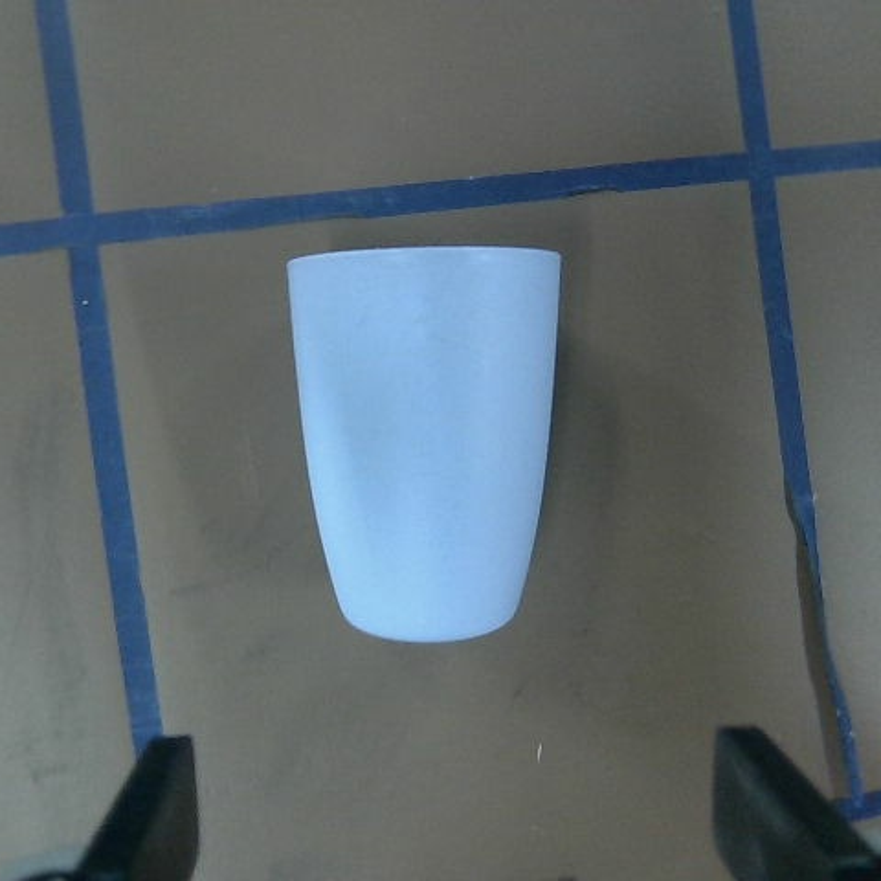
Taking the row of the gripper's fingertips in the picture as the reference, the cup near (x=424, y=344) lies above it.
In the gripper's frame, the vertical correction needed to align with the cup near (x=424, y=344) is 7.7 centimeters up.
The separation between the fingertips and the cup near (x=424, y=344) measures 9.9 centimeters.
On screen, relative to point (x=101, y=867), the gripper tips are higher.
